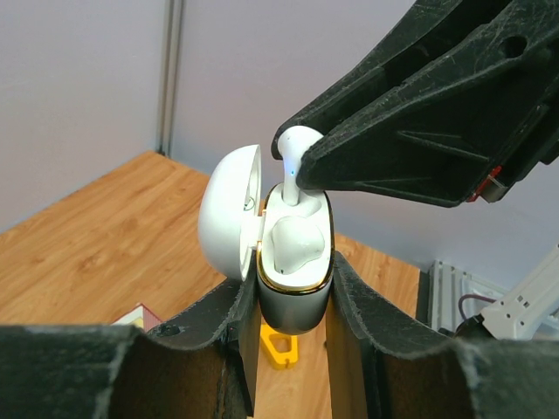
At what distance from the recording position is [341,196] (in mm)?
883

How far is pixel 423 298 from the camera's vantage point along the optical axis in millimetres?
791

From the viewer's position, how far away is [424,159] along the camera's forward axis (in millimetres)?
146

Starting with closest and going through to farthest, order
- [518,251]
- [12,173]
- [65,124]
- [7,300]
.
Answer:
[7,300] < [12,173] < [65,124] < [518,251]

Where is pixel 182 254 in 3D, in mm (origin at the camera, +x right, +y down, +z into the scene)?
(-176, 83, 700)

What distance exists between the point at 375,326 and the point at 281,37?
0.771 m

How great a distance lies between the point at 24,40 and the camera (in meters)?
0.549

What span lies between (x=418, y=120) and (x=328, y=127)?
1.25 inches

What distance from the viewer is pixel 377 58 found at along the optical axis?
0.453 ft

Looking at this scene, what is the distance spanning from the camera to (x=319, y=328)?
0.637 m

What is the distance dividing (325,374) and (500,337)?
0.849 ft

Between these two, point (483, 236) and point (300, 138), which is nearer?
point (300, 138)

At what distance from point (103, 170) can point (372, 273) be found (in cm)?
61.0

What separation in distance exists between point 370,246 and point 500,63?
0.824 meters

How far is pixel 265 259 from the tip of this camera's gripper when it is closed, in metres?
0.044

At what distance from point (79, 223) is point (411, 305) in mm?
649

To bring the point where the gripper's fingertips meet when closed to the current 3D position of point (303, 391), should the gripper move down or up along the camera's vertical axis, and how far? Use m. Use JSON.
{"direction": "down", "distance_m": 0.246}

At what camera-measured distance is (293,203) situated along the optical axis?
12.4 cm

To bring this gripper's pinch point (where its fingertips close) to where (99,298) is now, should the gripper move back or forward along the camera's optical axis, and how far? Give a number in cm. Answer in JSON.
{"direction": "forward", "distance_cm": 43.8}

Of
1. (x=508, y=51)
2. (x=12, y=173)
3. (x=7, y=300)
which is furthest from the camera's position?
(x=12, y=173)

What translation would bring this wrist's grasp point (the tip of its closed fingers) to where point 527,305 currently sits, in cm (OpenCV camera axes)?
(32.6, 11.0, 33.6)

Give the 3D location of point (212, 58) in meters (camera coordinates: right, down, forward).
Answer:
(-0.144, -0.328, 0.831)

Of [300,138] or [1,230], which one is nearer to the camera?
[300,138]

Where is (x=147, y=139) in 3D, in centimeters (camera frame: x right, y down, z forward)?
(-31.6, -16.8, 92.3)

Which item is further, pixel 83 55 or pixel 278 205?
pixel 83 55

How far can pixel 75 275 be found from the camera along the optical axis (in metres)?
0.610

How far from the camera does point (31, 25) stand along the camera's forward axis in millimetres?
549
